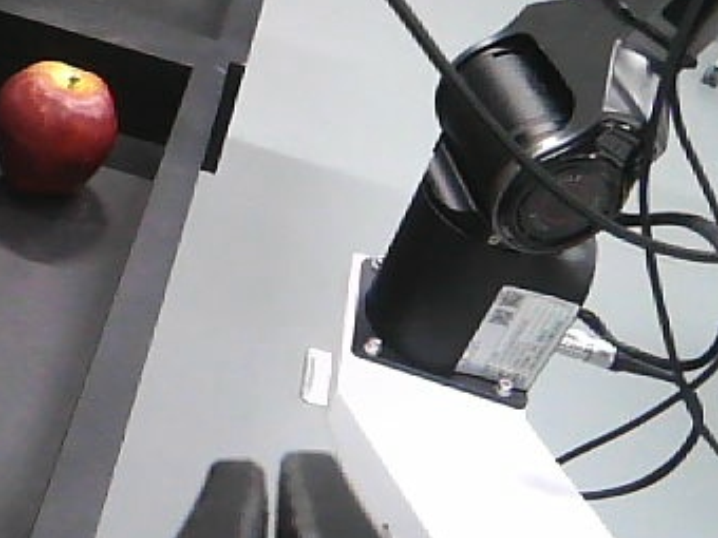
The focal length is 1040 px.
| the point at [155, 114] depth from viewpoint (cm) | 74.1 |
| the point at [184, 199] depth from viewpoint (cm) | 60.4 |
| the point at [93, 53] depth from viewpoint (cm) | 71.1 |
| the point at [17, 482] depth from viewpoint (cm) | 49.9 |
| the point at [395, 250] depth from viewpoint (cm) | 52.2 |
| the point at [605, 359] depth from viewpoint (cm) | 51.8 |
